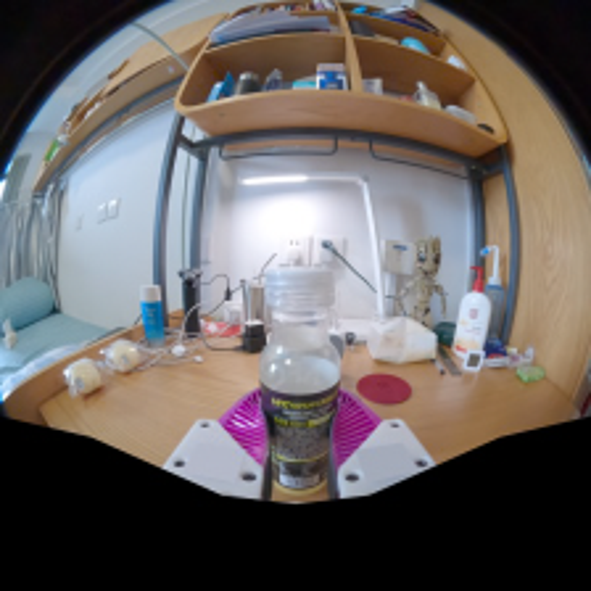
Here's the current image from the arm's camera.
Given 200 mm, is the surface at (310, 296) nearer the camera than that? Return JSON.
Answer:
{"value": true}
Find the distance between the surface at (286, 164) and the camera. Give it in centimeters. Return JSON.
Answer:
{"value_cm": 59.1}
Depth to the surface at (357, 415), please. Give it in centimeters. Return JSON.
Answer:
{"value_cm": 10.3}
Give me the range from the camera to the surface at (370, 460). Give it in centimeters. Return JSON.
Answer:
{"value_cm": 6.5}
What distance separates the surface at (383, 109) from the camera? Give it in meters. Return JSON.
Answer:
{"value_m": 0.327}
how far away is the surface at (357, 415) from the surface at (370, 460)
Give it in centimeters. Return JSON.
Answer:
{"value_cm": 3.7}
